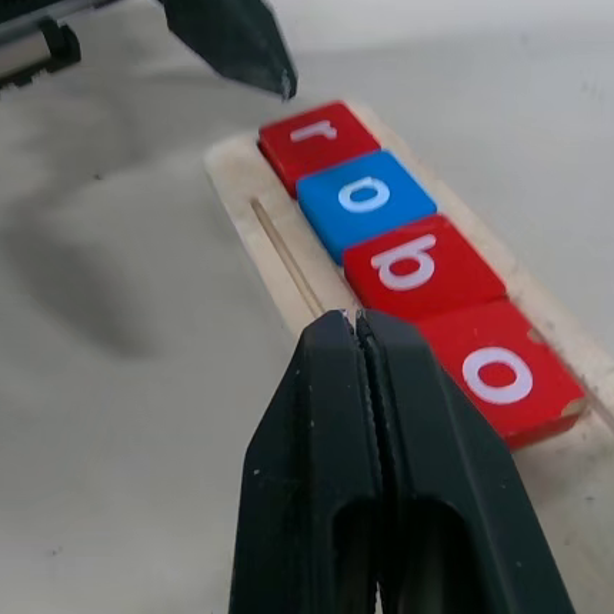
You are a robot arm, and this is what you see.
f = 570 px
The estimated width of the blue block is 0.03 m.
